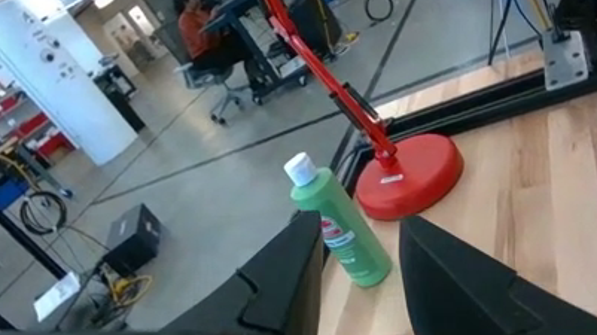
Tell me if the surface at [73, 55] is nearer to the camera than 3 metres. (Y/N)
N

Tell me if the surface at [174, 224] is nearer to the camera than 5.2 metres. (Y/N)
Y

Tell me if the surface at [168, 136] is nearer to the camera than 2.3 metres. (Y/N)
N

